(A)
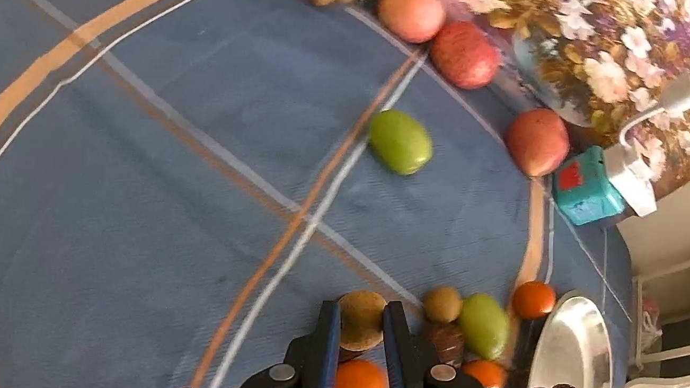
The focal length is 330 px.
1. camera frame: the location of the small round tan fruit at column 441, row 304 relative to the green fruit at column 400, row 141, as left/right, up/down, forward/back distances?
right: 1.0 inches; down: 4.3 inches; back: 0.5 inches
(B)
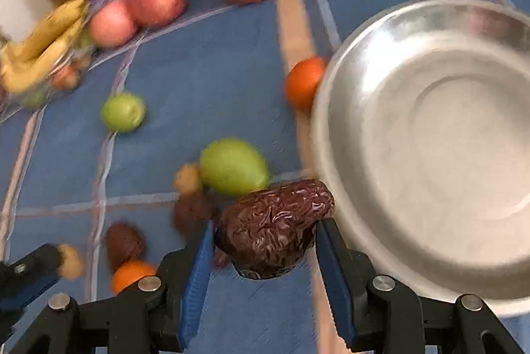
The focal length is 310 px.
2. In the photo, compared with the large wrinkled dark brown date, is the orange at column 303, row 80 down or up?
up
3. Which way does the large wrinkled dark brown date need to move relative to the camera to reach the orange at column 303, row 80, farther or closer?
farther
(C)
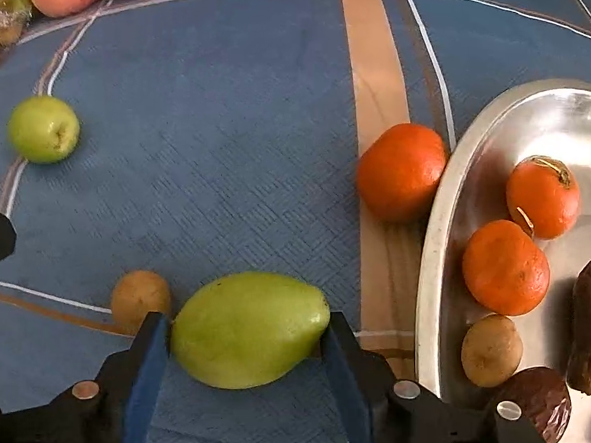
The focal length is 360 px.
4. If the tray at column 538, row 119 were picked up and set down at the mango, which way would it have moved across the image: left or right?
left
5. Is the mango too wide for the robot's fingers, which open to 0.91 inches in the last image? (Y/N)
Y
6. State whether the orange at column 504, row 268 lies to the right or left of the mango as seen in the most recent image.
right
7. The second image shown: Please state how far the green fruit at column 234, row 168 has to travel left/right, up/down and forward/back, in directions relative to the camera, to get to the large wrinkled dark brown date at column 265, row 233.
right: 0.7 inches; down: 0.7 inches; back: 3.2 inches
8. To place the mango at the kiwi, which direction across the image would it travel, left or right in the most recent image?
right
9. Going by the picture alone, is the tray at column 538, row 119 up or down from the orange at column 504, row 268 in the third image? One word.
up
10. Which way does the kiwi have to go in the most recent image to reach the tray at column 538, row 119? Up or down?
up
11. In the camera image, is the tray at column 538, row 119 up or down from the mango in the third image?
up
